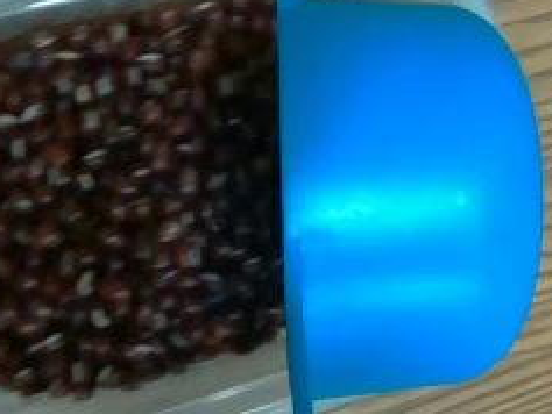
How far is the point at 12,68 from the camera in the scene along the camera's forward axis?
0.603ft

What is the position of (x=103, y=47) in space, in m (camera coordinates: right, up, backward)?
(-0.041, 0.038, -0.189)

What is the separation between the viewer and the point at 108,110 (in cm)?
18.7

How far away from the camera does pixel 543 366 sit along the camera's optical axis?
0.298 metres

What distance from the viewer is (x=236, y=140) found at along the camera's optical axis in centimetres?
19.5

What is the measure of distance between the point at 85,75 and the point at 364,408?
0.525 ft

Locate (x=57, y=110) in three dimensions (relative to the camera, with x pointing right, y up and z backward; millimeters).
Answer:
(-51, 22, -184)

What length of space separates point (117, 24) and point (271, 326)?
0.281 ft

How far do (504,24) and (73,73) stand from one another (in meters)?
0.154

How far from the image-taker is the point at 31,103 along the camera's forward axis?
184 mm

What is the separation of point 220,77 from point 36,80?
4.4 cm

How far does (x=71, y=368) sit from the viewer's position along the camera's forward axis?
0.189m

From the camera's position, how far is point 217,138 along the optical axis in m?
0.194

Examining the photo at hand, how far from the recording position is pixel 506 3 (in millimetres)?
263

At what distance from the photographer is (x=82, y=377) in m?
0.190

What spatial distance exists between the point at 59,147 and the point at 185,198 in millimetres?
32

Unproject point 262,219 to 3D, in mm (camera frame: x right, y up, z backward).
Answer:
(-3, -4, -197)

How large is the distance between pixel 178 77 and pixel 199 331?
6.4 centimetres
